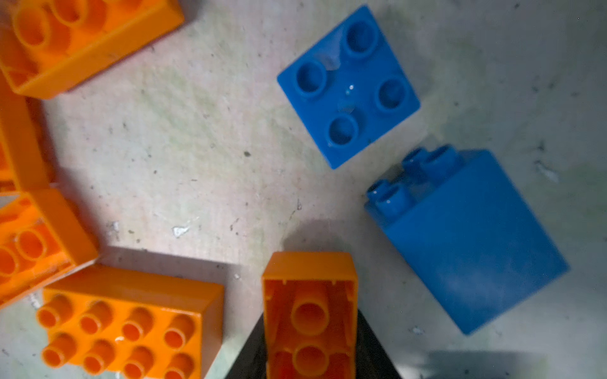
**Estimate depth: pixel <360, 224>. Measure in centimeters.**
~8.7 cm.

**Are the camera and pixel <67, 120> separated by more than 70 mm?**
Yes.

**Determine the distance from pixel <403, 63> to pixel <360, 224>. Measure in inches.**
~2.3 in.

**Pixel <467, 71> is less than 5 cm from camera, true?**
No.

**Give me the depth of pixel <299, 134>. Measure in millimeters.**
~83 mm.

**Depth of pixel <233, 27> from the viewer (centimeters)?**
~7.8 cm.

